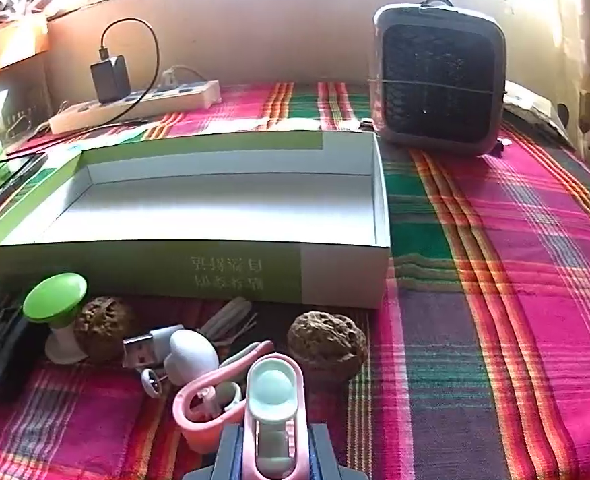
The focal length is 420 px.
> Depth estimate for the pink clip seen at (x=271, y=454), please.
9.8 centimetres
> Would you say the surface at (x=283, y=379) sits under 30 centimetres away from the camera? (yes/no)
yes
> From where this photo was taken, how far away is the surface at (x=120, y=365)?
16.8 centimetres
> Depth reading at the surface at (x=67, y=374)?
16.4 centimetres
